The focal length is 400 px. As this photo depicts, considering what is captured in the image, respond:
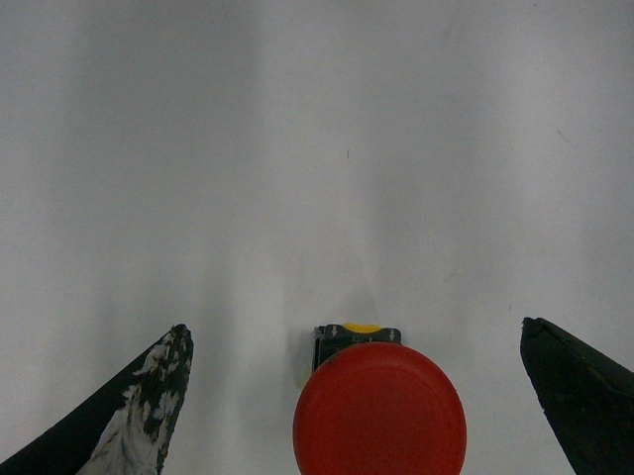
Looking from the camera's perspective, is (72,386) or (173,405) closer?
(173,405)

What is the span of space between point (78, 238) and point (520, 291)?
0.182 meters

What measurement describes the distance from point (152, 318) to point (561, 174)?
0.601 ft

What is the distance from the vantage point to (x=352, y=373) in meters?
0.088

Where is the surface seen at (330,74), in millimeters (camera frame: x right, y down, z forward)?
(1, -76, 178)

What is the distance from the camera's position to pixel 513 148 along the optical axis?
17.6 centimetres

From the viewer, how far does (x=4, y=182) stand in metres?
0.158

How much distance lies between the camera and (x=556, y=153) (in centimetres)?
17.7

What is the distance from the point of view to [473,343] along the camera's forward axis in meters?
0.160

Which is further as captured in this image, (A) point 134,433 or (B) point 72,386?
(B) point 72,386

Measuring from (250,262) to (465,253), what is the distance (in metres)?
0.088

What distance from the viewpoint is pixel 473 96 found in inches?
7.07

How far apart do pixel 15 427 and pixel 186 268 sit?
8.4 cm

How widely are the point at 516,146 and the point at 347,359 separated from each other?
138mm

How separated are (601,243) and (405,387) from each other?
0.440ft

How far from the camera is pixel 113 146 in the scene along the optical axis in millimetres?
168

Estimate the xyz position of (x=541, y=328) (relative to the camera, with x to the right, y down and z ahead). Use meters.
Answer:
(0.050, 0.019, 0.093)

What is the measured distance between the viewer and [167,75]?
0.571 ft

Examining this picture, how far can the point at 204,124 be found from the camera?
171 mm

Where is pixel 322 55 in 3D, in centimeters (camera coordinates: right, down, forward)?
(-0.2, -8.5, 17.9)
